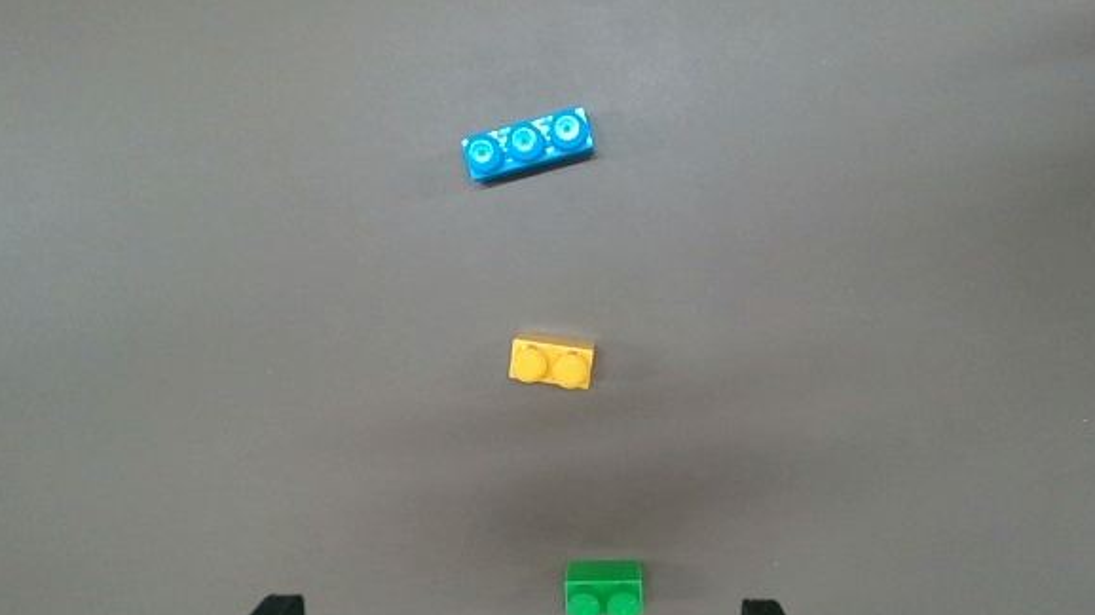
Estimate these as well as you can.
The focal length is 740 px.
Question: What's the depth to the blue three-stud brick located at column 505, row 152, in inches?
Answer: Somewhere near 21.2 in.

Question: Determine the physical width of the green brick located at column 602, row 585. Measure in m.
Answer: I'd say 0.043 m.

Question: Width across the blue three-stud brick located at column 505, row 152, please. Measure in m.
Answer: Best guess: 0.035 m.

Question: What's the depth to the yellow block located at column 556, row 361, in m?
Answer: That's 0.561 m.

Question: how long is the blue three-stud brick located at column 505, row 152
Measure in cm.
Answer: It's about 9.2 cm long.

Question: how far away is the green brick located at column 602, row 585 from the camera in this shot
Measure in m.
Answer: Its depth is about 0.598 m.

